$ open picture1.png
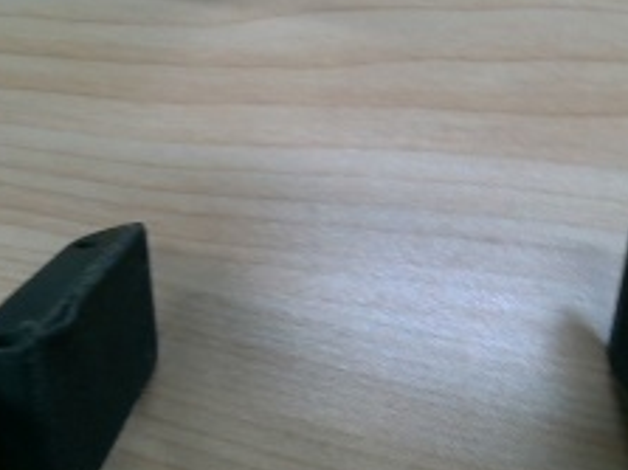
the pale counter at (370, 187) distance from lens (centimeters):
11.8
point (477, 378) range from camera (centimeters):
10.0
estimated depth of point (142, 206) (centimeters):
11.7
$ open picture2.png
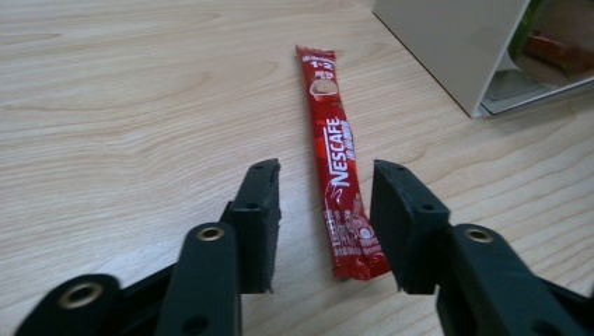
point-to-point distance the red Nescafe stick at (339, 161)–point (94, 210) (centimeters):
10.5
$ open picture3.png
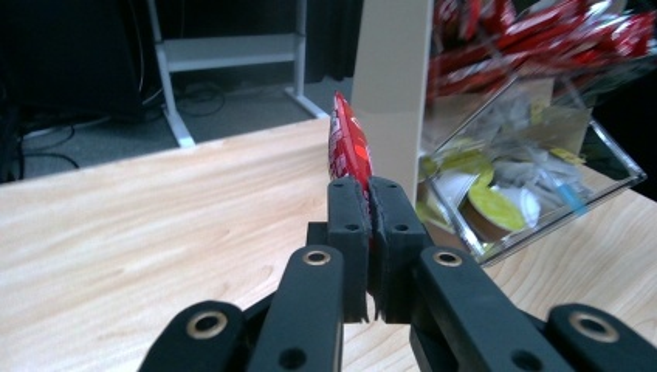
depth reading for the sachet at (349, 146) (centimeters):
15.1
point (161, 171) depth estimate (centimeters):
40.6
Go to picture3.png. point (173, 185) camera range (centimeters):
39.1
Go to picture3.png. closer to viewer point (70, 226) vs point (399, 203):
point (399, 203)
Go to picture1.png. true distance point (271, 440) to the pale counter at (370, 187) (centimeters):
5.0
